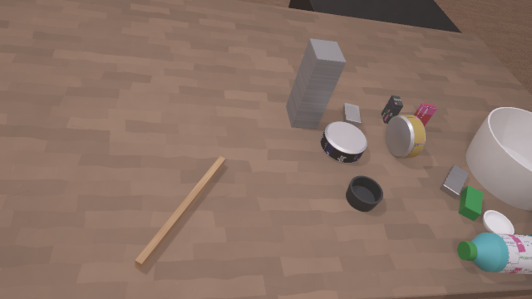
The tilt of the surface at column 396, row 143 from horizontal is 90°.
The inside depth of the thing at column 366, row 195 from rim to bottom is 0.8 inches.
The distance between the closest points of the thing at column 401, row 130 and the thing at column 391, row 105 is 1.5 inches.
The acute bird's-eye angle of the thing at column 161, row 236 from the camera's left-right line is 65°.
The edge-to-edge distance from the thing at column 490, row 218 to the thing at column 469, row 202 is 0.4 inches.
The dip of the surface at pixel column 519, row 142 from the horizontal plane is 80°.
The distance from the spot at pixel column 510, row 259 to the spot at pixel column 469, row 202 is 5.2 inches.
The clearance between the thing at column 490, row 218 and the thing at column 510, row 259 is 0.7 inches.
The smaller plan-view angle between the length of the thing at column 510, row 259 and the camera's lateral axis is 4°.
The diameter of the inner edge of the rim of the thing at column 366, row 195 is 2.1 inches.
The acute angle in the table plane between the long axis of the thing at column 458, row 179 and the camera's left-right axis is 53°.
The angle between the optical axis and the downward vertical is 45°.
